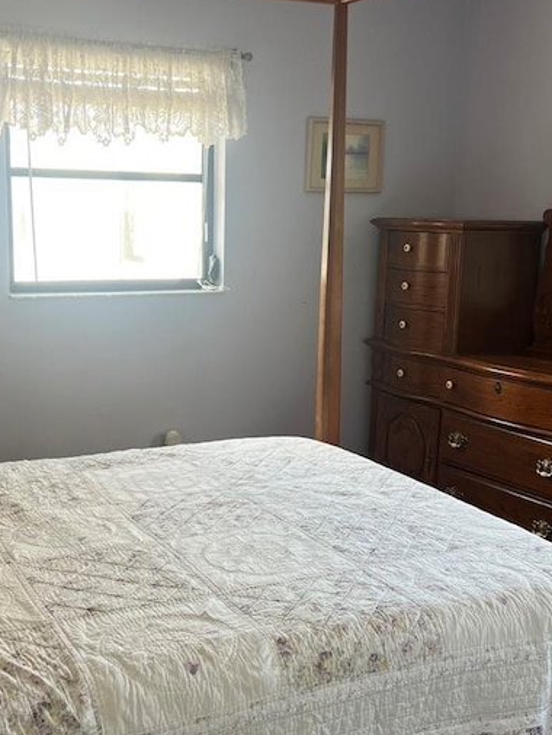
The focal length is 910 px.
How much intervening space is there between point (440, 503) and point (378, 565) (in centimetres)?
49

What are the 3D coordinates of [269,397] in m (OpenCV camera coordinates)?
(-0.03, 0.13, 4.13)

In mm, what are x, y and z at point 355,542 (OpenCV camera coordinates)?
(183, 409, 2146)

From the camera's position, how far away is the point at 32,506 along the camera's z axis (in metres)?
2.33

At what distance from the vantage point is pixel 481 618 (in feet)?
5.92

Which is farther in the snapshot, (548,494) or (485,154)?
(485,154)

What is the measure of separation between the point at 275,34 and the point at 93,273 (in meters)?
1.28

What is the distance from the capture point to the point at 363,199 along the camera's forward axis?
422 cm

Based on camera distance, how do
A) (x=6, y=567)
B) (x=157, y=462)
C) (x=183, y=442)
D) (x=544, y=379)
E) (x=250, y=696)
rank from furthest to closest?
(x=183, y=442), (x=544, y=379), (x=157, y=462), (x=6, y=567), (x=250, y=696)

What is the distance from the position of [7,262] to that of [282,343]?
128 centimetres

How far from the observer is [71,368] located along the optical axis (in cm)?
370

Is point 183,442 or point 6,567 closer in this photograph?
point 6,567

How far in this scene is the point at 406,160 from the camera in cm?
429

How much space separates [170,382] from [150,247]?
591 mm

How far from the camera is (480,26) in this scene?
4.27m

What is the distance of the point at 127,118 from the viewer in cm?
361

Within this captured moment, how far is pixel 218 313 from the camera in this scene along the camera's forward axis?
3.96m

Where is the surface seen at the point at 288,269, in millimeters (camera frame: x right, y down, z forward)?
(52, -437, 4075)

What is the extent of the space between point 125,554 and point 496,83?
3.05m

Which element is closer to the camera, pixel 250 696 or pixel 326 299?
pixel 250 696

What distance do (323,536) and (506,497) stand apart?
1496 millimetres

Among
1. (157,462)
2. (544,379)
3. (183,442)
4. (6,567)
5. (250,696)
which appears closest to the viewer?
(250,696)

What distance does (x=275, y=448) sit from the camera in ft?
9.68
